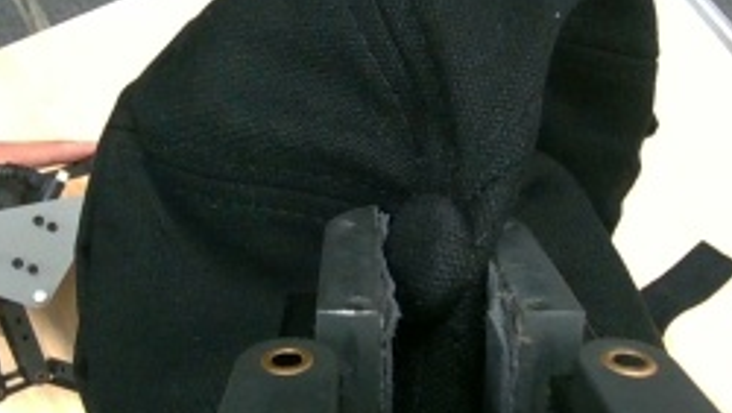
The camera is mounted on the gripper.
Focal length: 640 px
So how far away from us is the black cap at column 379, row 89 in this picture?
103 mm
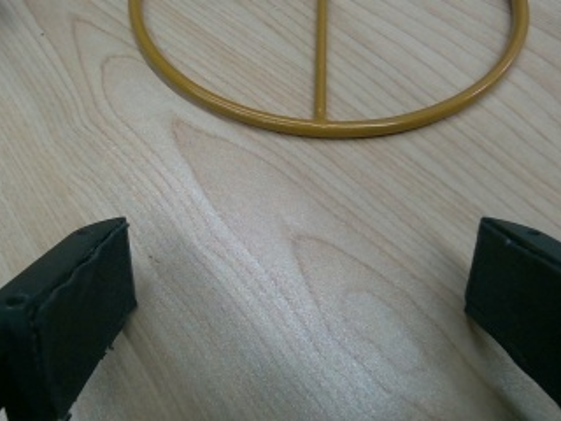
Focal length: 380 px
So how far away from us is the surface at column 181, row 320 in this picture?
101 mm
